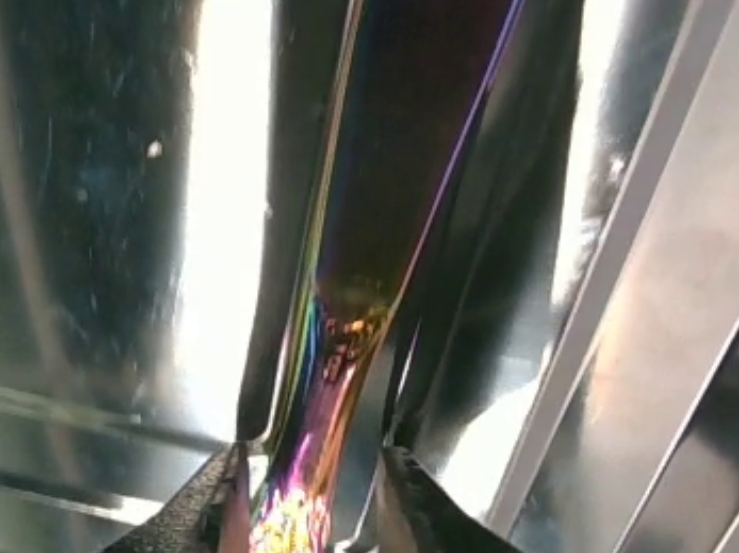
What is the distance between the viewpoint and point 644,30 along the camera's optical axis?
0.11 metres

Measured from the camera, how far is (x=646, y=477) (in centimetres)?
14.3

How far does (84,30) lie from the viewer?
0.390ft

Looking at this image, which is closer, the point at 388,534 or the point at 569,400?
the point at 388,534

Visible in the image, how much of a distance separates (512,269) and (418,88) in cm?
3.1

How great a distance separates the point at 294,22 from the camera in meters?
0.12

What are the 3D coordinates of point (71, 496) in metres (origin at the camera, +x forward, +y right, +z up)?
(0.161, -0.060, -0.044)

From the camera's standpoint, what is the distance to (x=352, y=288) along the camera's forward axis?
0.13m

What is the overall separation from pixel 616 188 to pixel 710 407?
4.2cm

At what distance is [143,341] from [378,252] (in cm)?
4.5

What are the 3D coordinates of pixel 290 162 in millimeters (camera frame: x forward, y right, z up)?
(125, -12, 17)

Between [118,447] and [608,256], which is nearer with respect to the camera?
[608,256]

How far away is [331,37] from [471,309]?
4.6 cm

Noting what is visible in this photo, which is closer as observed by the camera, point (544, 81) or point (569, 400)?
point (544, 81)

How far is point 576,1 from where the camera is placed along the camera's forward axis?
0.11 m

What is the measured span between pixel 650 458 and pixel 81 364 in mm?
101

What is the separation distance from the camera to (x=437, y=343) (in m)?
0.14

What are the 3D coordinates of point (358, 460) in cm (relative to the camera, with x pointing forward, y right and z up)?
(14.9, -0.2, -3.3)

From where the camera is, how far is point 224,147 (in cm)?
12.5

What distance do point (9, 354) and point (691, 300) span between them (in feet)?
0.38

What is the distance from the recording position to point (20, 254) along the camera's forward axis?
13.7 cm
